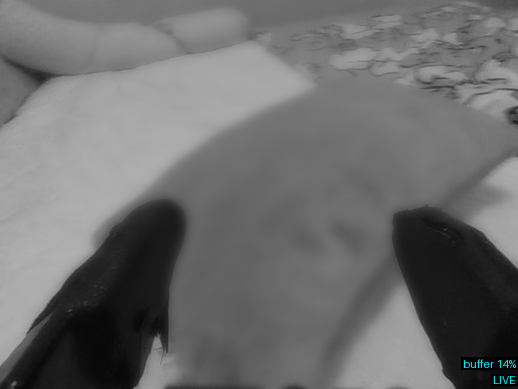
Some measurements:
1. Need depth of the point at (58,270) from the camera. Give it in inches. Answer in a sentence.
The camera sees the point at (58,270) at a depth of 15.1 inches.
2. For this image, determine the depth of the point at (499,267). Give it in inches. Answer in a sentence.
The range from the camera to the point at (499,267) is 2.7 inches.
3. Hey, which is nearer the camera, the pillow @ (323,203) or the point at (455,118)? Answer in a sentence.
The pillow @ (323,203) and the point at (455,118) differ in depth, and the closer of them is the pillow @ (323,203).
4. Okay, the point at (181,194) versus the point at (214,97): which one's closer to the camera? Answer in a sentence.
Of the point at (181,194) and the point at (214,97), the camera is closer to the point at (181,194).
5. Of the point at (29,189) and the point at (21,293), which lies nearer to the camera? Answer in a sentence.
When the point at (29,189) and the point at (21,293) are compared by distance to the camera, the closer is the point at (21,293).
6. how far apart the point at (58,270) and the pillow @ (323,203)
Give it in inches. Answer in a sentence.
The segment joining the point at (58,270) and the pillow @ (323,203) has a length of 12.9 inches.
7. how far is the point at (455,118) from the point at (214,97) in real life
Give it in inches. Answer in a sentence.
The direct distance between the point at (214,97) and the point at (455,118) works out to 21.7 inches.
